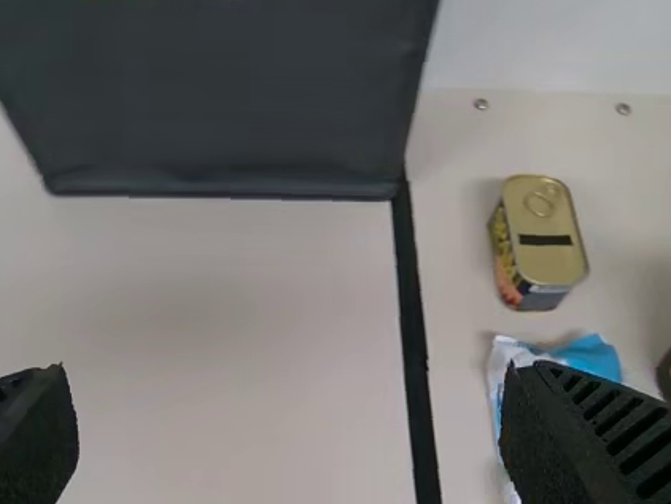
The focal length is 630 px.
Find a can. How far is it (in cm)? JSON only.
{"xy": [535, 231], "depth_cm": 47.0}
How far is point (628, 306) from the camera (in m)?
0.501
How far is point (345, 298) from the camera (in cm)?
48.8
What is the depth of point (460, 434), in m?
0.447
